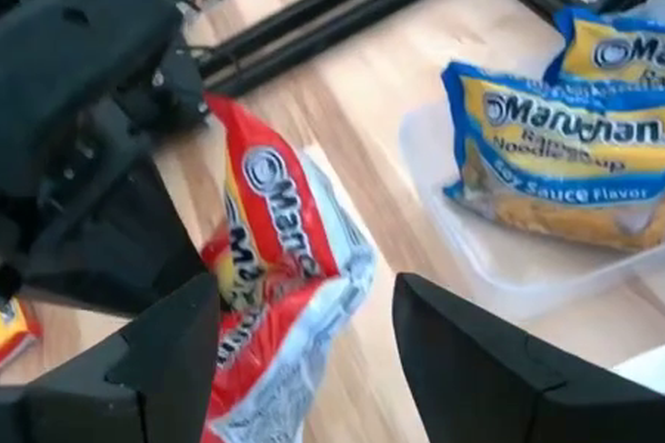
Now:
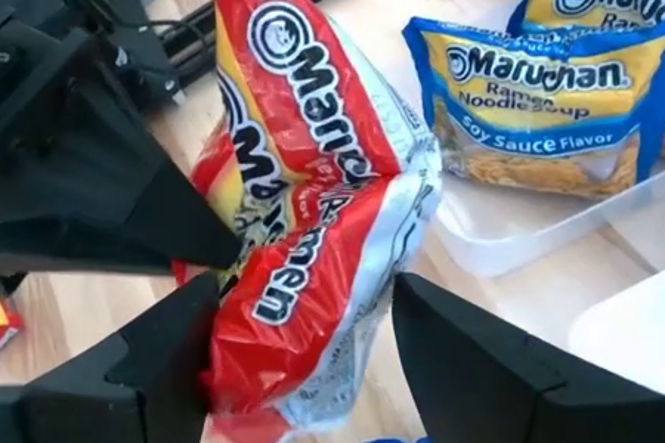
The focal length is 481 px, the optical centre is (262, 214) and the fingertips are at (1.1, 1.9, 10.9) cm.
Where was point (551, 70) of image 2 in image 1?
[589, 122]
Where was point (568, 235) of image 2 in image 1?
[596, 286]
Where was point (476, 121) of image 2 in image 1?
[509, 166]
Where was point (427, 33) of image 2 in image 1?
[466, 78]
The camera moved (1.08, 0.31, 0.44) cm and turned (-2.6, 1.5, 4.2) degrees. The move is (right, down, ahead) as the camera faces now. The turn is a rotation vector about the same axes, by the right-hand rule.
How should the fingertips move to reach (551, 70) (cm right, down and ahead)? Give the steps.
Same point in image 1: (589, 122)
Lens distortion: small
With the camera's turn undone = (589, 122) rotated by (2.6, -1.5, -4.2) degrees = (566, 78)
Disparity in x = 566 - 551 = 15 px
Pixels from centre = 566 - 262 = 304 px
Depth = (focal length * move right - pixels from centre * move ahead) / disparity = (481 * 1.08 - 304 * 0.44) / 15 = (519.48 - 133.76) / 15 = 385.72 / 15 = 25.7 cm
Right of the camera: about 15.7 cm
Down from the camera: about -7.8 cm
From the fingertips = (right, down, depth) - fingertips = (15.7, -7.8, 25.7) - (1.1, 1.9, 10.9) = (14.6, -9.7, 14.8) cm
If I closed now, would that point be between the fingertips? no
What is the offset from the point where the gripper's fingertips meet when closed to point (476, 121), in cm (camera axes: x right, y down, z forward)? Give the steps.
Same point in image 1: (509, 166)
Lens distortion: small
With the camera's turn undone = (509, 166) rotated by (2.6, -1.5, -4.2) degrees = (490, 127)
Disparity in x = 490 - 476 = 14 px
Pixels from centre = 490 - 262 = 228 px
Depth = (focal length * move right - pixels from centre * move ahead) / disparity = (481 * 1.08 - 228 * 0.44) / 14 = (519.48 - 100.32) / 14 = 419.16 / 14 = 29.9 cm
Right of the camera = (x - centre x) * depth / focal length = (476 - 262) * 29.9 / 481 = 13.3 cm
Down from the camera = (y - centre y) * depth / focal length = (121 - 214) * 29.9 / 481 = -5.8 cm
From the fingertips = (right, down, depth) - fingertips = (13.3, -5.8, 29.9) - (1.1, 1.9, 10.9) = (12.2, -7.7, 19.0) cm
If I closed now, would that point be between the fingertips? no
